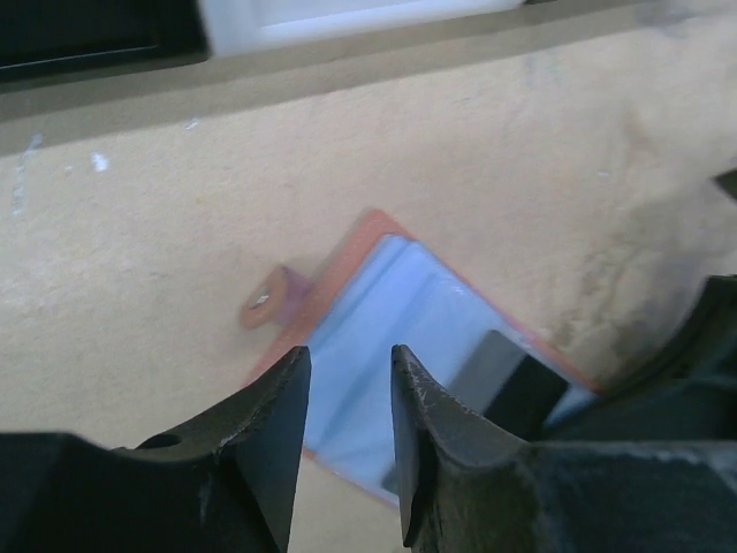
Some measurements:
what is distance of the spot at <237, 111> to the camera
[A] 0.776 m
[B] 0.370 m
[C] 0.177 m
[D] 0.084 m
[C] 0.177 m

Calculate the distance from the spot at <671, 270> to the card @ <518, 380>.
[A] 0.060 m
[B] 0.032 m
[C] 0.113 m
[C] 0.113 m

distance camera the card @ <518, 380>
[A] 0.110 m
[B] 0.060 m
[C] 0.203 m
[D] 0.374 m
[C] 0.203 m

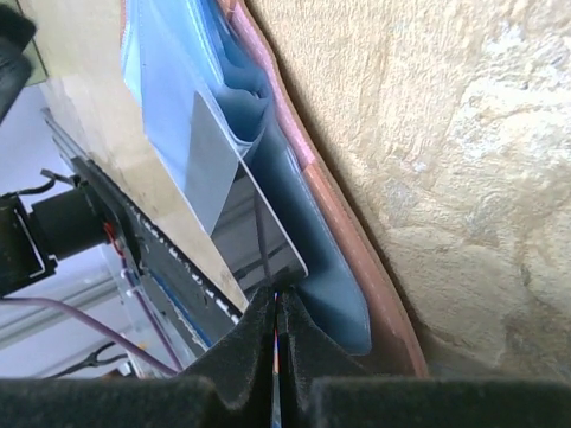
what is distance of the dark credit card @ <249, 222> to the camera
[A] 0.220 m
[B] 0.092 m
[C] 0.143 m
[C] 0.143 m

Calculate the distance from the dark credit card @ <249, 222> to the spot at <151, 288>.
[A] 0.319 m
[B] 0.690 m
[A] 0.319 m

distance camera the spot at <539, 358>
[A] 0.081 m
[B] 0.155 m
[A] 0.081 m

